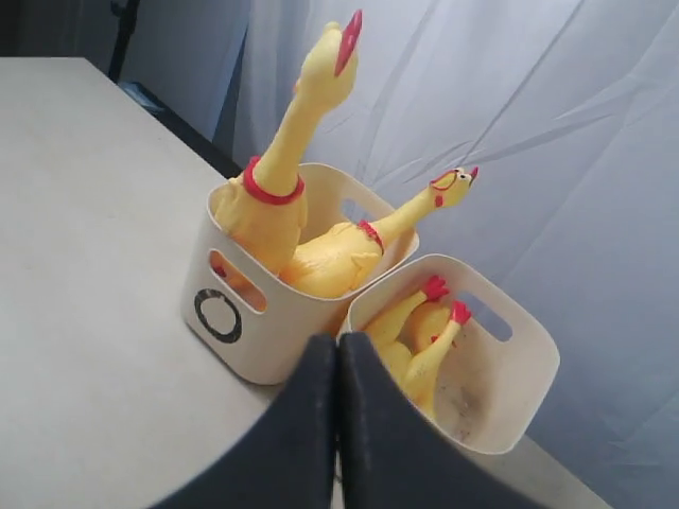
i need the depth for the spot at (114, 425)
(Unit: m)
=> Approximately 0.446 m.
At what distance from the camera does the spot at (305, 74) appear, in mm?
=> Approximately 365 mm.
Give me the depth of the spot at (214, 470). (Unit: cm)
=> Approximately 6.8 cm.
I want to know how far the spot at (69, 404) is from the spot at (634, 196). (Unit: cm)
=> Approximately 63.6 cm.
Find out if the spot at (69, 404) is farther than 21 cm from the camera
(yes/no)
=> Yes.
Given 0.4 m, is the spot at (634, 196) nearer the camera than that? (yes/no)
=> No.
